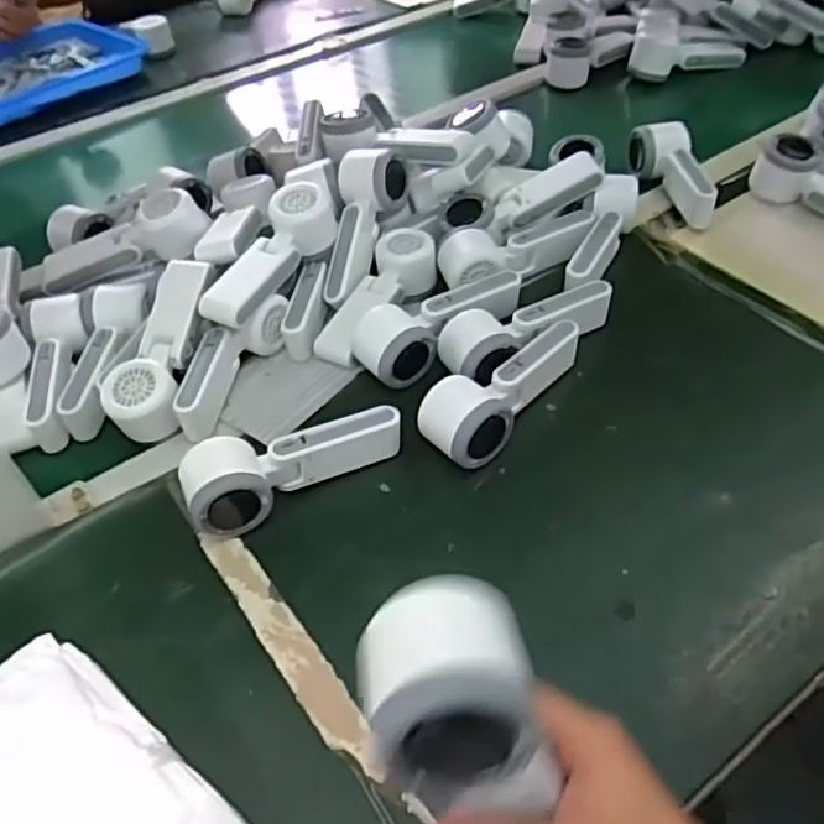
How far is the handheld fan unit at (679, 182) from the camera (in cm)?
78.6
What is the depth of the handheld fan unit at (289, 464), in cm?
56.2
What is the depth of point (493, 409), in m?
0.566
